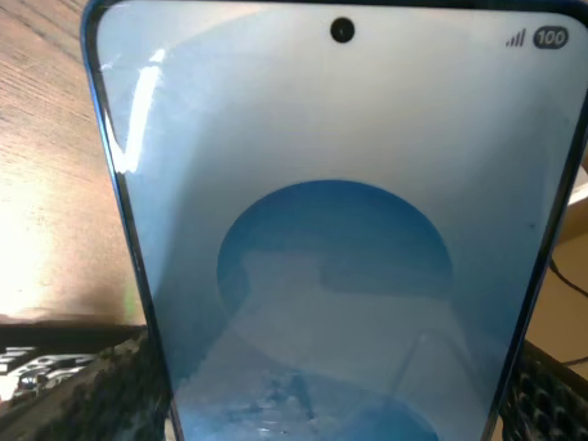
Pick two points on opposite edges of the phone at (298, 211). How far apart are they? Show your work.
True size ≈ 7.6 cm
Edges: (121, 211), (561, 213)
Size in the image = √((561 - 121)² + (213 - 211)²) = 440 px
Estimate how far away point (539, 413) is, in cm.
7.8
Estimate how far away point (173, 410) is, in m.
0.097
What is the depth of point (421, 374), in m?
0.088
